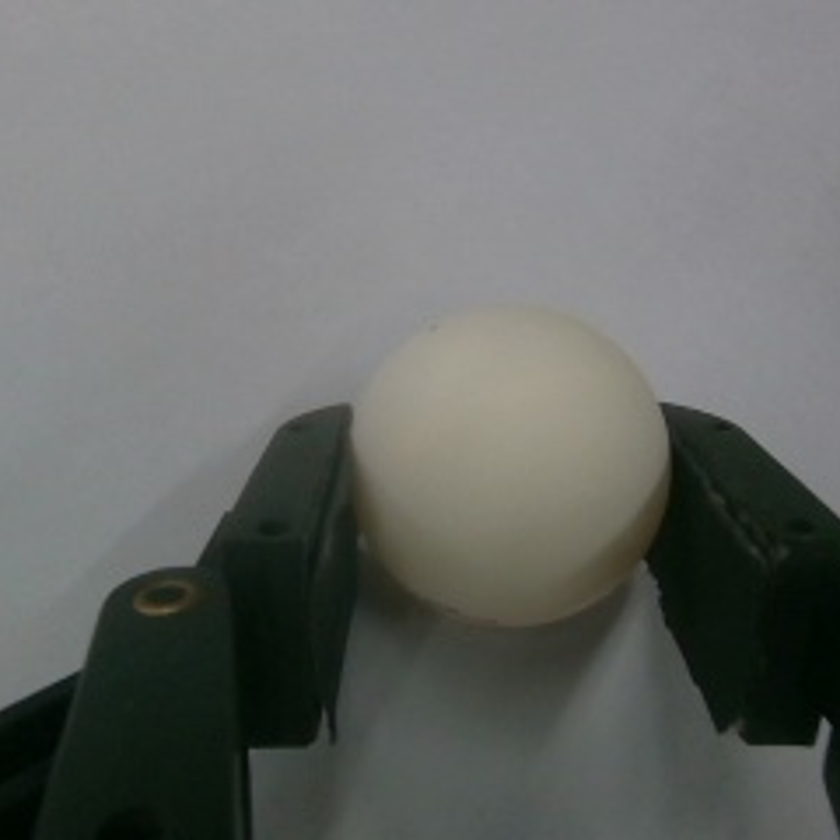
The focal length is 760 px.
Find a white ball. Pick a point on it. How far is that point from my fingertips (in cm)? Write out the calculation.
Where the fingertips would meet: pixel (492, 471), depth ≈ 11.4 cm
White ball: pixel (505, 432), depth ≈ 6.9 cm
Ahead = object depth − fingertip depth = 6.9 − 11.4 = -4.5 cm
Right of the fingertips ≈ -0.2 cm
Down from the fingertips ≈ -0.6 cm
Total distance = √(ahead² + right² + down²) = √((-4.5)² + (-0.2)² + (-0.6)²) = 4.5 cm
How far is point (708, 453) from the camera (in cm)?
8.2
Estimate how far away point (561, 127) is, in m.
0.175
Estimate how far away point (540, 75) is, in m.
0.186
